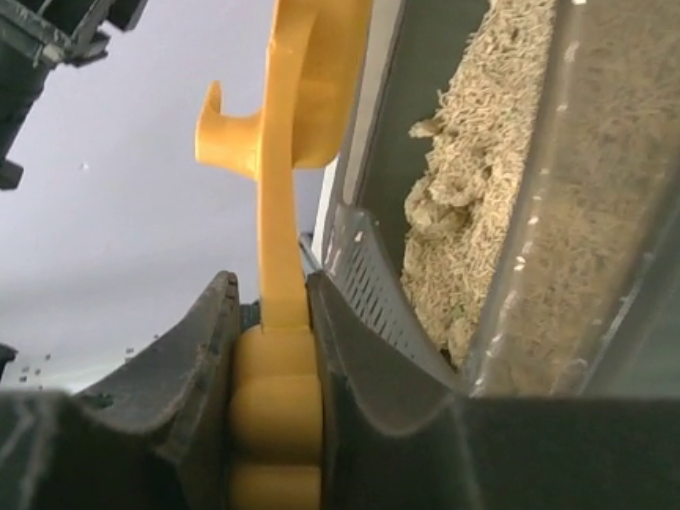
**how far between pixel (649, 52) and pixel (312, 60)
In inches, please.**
approx. 3.5 inches

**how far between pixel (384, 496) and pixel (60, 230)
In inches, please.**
approx. 33.6 inches

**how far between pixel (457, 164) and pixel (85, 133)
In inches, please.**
approx. 22.8 inches

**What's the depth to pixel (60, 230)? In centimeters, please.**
approx. 81.2 centimeters

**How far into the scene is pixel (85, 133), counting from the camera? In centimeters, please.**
approx. 77.6 centimeters

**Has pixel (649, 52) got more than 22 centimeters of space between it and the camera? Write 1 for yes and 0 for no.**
0

